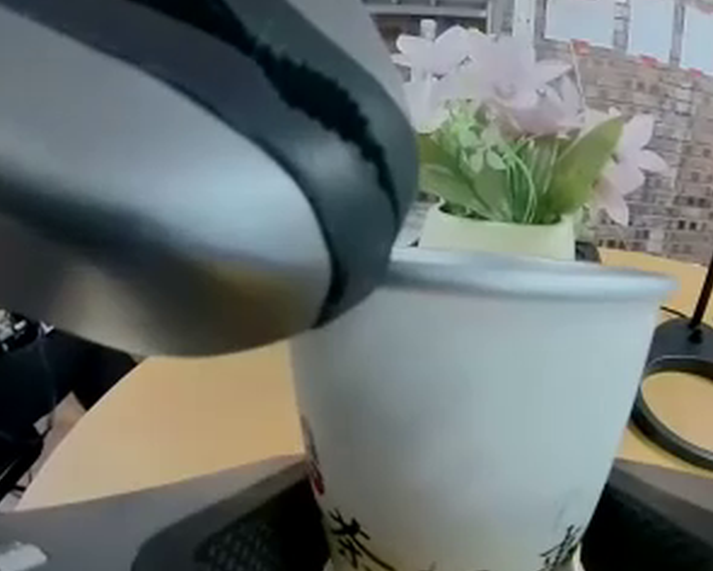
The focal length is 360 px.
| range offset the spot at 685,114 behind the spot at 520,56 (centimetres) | 89.4 |
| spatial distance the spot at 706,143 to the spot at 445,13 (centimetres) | 129.2 |
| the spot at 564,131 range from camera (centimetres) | 19.5 |
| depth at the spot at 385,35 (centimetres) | 126.8 |
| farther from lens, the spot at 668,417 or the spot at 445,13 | spot at 445,13 |
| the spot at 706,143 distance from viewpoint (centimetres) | 107.8 |
